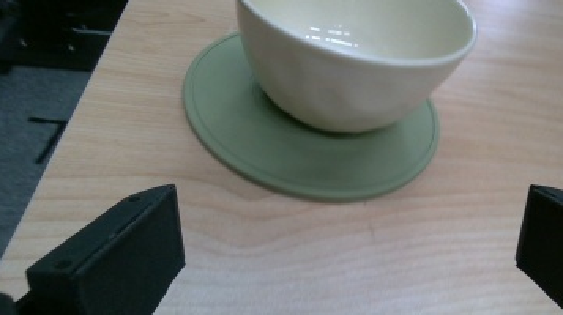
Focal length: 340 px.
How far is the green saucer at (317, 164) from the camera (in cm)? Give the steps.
Actual size ~ 14.3 cm
Edges: (184, 87), (422, 170)
Size in pixels = sqrt((422 - 184)**2 + (170 - 87)**2) = 252 px
Depth = focal length * actual size / size in pixels = 340 * 14.3 / 252 = 19.3 cm
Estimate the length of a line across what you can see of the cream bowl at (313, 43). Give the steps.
Actual size ~ 9.9 cm
Edges: (248, 59), (461, 59)
Size in pixels = 461 - 248 = 213 px
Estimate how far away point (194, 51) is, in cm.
22.6
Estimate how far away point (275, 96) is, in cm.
17.4
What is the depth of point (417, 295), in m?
0.149
